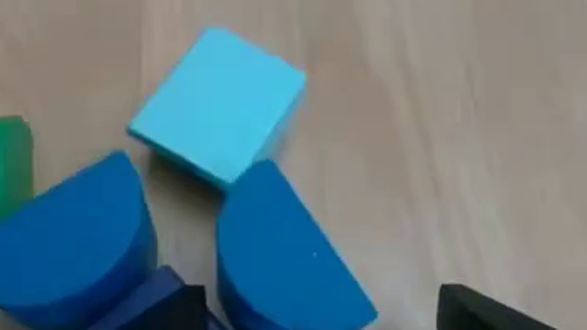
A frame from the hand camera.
(1) Guess how far the surface at [535, 273] is from the lens.
Solution: Roughly 0.141 meters from the viewpoint.
(2) How distant is the light blue tile @ [220, 99] from the surface at [27, 115]?
Solution: Somewhere around 0.053 meters.
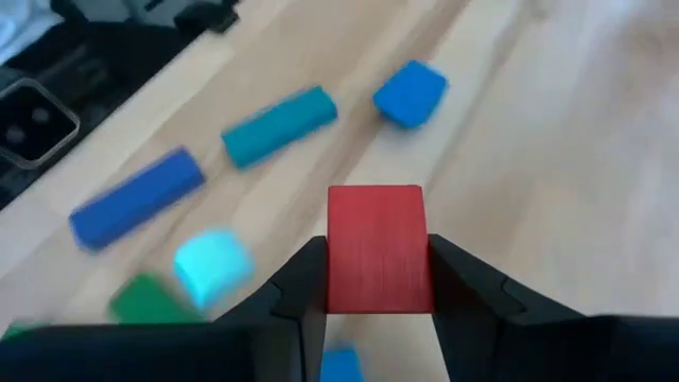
(3) Guess how far the teal bar @ [278, 125] is from the lens.
Solution: Roughly 0.213 meters from the viewpoint.
(4) How distant is the teal bar @ [278, 125] from the blue square block @ [410, 90]?
Solution: Somewhere around 0.084 meters.
